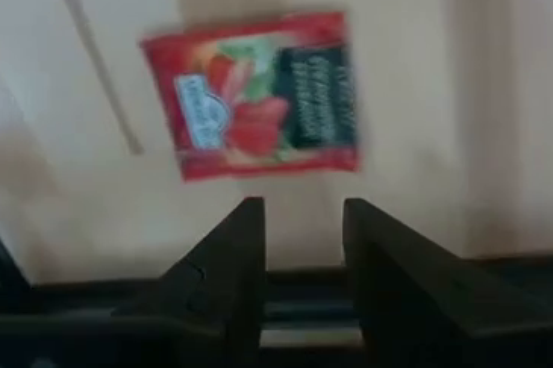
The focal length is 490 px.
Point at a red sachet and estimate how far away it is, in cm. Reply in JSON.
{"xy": [256, 94], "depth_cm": 18.9}
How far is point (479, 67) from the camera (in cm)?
16.9
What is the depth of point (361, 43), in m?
0.173
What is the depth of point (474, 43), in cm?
16.5
